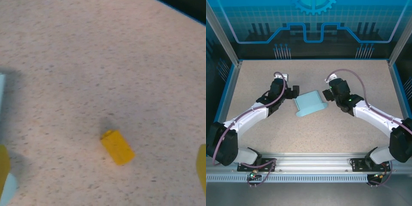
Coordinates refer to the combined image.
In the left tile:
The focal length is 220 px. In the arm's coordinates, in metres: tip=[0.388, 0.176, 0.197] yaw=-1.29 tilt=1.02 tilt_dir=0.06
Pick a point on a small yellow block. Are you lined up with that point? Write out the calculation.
Small yellow block: pixel (117, 147)
Where the gripper would land if it went straight down: (47, 183)
Error right in the image ≈ 0.073 m
Error up in the image ≈ 0.038 m
Image right, in the arm's axes = (cos(yaw), sin(yaw)) = (cos(-1.29), sin(-1.29)) = (0.277, -0.961)
Image up, in the arm's axes = (-sin(yaw), cos(yaw)) = (0.961, 0.277)
Move = error right * image right + error up * image up = 0.073 * (0.277, -0.961) + 0.038 * (0.961, 0.277) = (0.057, -0.060) m
Target = tip + move = (0.388, 0.176) + (0.057, -0.060) = (0.445, 0.116) m
Distance to move = sqrt(0.057^2 + (-0.060)^2) = 0.083 m
Lined up (within 0.02 m)? 0.083 >= 0.02, so no
